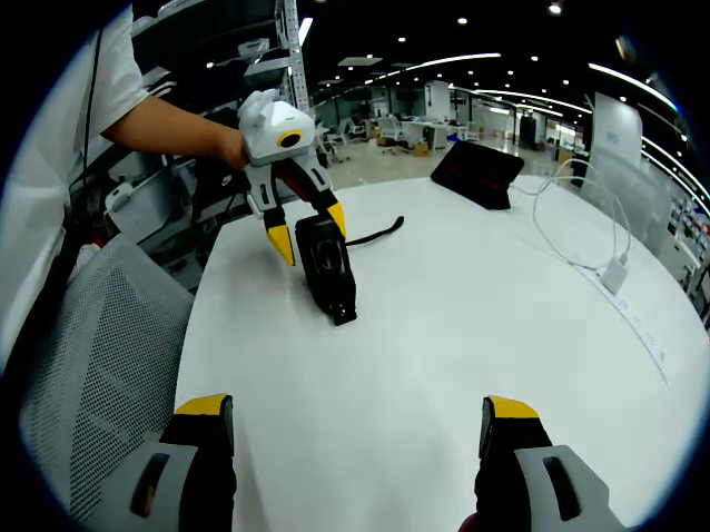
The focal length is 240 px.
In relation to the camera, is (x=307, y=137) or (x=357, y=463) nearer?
(x=357, y=463)

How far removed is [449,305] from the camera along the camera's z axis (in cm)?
23.7

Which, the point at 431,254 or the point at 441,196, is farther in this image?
the point at 441,196

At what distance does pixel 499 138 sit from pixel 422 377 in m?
5.98

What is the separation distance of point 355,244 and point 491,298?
0.655 ft

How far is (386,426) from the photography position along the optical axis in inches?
5.71

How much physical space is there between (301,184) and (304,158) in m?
0.03

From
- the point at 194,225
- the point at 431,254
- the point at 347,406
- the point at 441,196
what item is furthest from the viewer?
the point at 194,225

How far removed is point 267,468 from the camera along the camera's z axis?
119 millimetres

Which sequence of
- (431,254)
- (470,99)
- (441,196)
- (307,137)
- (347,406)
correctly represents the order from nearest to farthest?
1. (347,406)
2. (307,137)
3. (431,254)
4. (441,196)
5. (470,99)

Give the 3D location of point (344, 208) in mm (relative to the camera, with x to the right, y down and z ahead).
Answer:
(-21, -115, 462)

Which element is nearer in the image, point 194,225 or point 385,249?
point 385,249

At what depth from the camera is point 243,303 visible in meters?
0.27

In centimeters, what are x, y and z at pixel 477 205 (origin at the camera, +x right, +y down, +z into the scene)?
(25.8, -13.2, 43.8)

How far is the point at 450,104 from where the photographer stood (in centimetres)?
421.5

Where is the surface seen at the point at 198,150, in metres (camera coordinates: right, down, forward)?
(-0.219, -0.166, 0.248)

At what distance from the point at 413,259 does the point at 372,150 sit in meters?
4.52

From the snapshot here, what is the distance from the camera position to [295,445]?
0.14 m

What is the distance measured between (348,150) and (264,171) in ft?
15.39

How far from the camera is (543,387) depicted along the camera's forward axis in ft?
0.46

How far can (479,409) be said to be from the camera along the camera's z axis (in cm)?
14.3

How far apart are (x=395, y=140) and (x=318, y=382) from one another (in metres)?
4.75

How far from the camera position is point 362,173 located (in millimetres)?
3010
